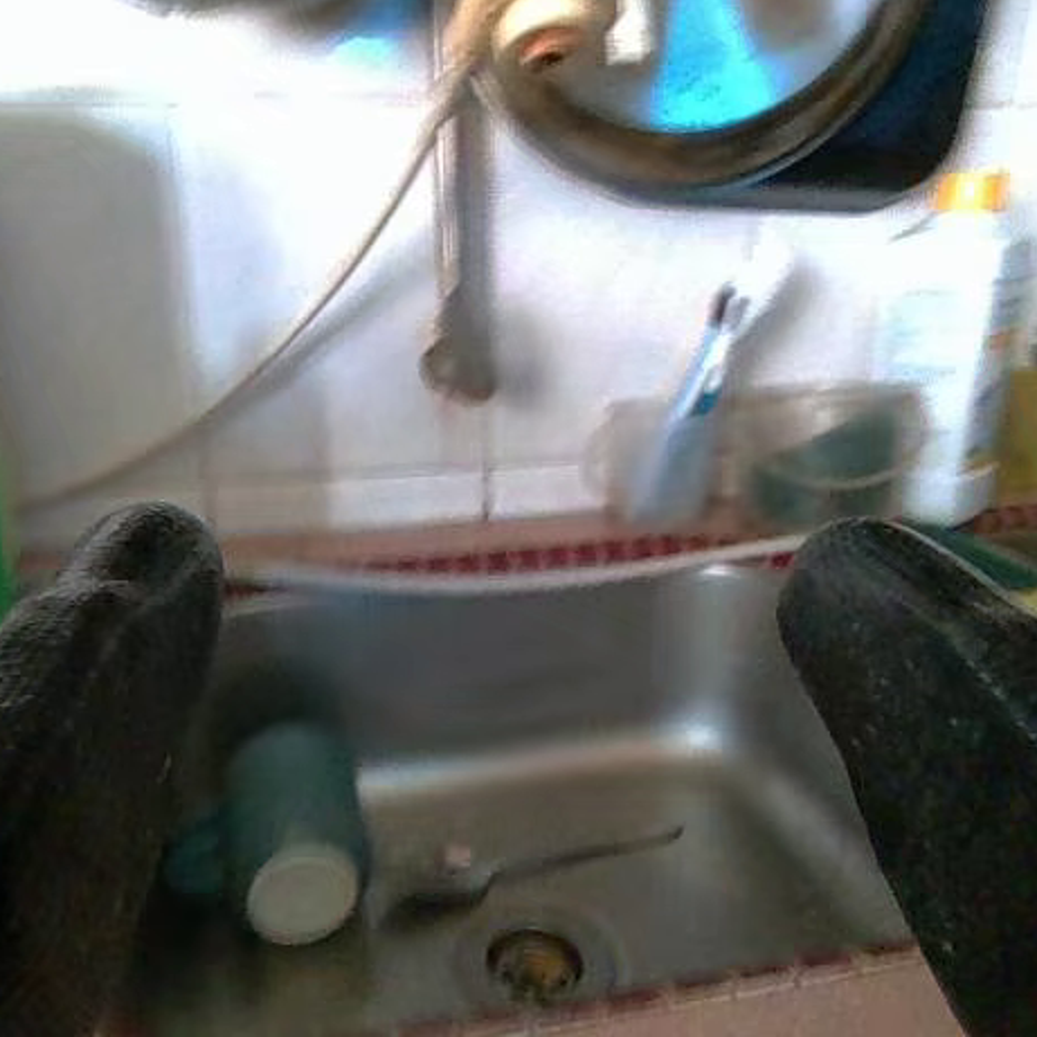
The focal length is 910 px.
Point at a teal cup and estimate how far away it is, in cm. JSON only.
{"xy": [286, 824], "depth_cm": 46.5}
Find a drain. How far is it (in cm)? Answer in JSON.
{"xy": [529, 961], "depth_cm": 47.2}
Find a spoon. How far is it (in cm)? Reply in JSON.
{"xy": [534, 864], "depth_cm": 53.3}
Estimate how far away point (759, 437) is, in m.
0.562
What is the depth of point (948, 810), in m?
0.073
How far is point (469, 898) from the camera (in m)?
0.508
